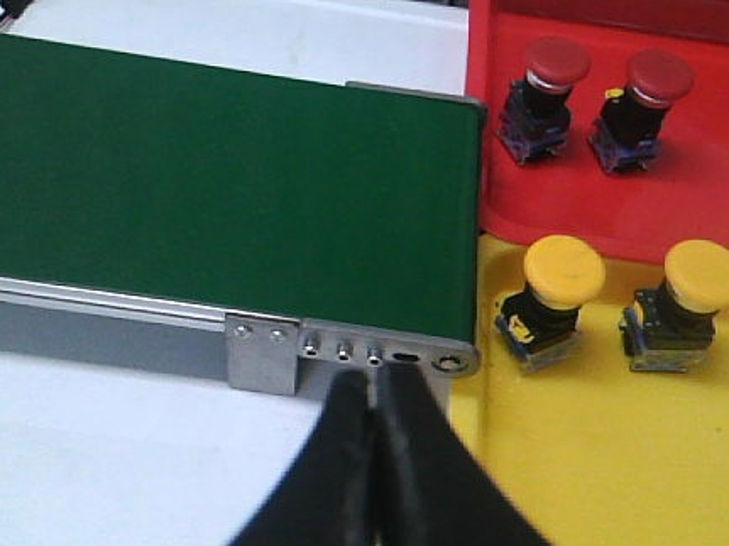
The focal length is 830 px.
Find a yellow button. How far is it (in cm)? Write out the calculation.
Pixel: (564, 266)
Edge pixels: (525, 272), (604, 272)
Size in the image = 604 - 525 = 79 px
Real size ≈ 3.6 cm
Depth = focal length * real size / size in the image = 830 * 3.6 / 79 = 37.8 cm
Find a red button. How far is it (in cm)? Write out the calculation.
Pixel: (559, 60)
Edge pixels: (528, 62), (589, 62)
Size in the image = 589 - 528 = 61 px
Real size ≈ 3.4 cm
Depth = focal length * real size / size in the image = 830 * 3.4 / 61 = 46.3 cm
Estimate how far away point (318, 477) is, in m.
0.08
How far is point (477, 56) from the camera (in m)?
0.54
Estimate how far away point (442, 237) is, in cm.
39.7
